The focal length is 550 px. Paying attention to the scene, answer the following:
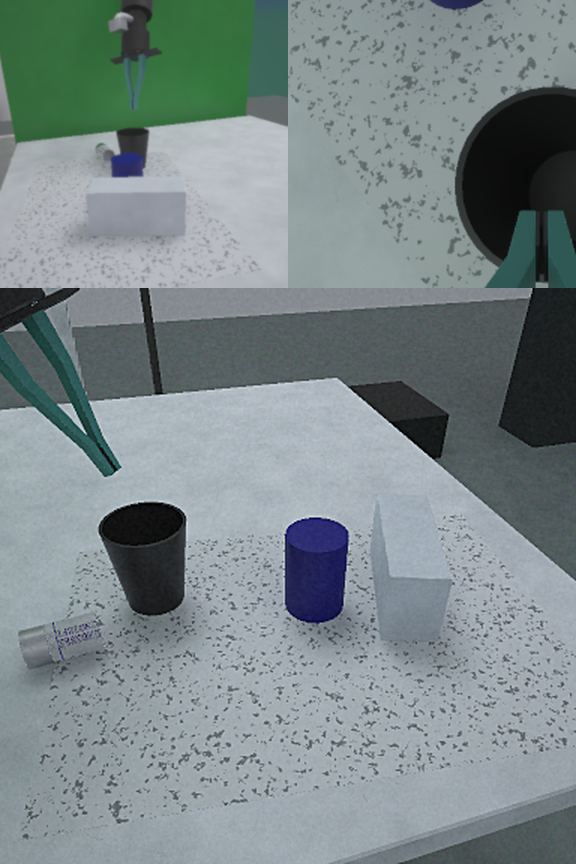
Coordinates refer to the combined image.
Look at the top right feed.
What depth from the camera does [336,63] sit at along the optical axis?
1.147 feet

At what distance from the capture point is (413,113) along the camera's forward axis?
0.326 meters

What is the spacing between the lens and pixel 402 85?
0.331 metres

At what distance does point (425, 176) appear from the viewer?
1.043 ft

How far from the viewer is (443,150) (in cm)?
31.6

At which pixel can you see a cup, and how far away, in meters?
[553, 173], 0.288 meters
